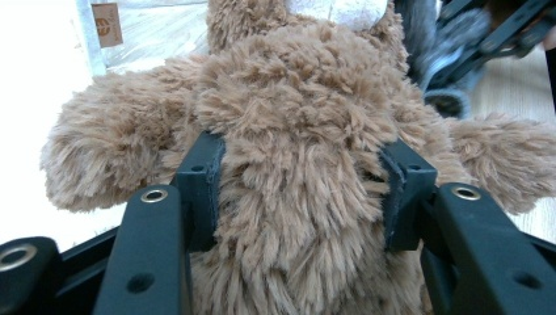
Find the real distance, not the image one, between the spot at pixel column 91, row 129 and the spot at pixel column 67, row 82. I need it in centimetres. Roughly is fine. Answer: about 17 cm
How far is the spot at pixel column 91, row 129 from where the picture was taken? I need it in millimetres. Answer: about 104 mm
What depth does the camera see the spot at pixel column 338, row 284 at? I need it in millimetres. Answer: about 84 mm
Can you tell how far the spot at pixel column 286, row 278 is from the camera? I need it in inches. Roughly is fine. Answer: about 3 in
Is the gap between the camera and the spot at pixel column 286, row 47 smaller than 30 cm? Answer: yes
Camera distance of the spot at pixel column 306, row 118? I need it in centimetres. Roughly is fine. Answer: about 9 cm
